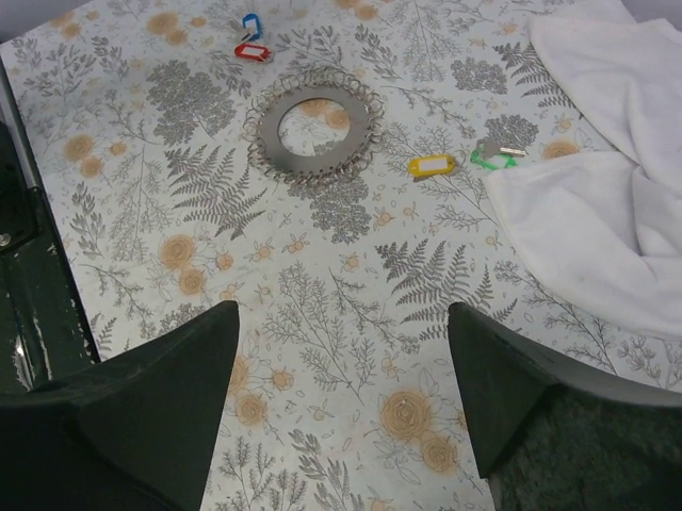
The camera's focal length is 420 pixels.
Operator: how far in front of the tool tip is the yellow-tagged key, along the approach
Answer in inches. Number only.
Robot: 11.3
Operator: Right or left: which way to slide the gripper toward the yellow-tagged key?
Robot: right
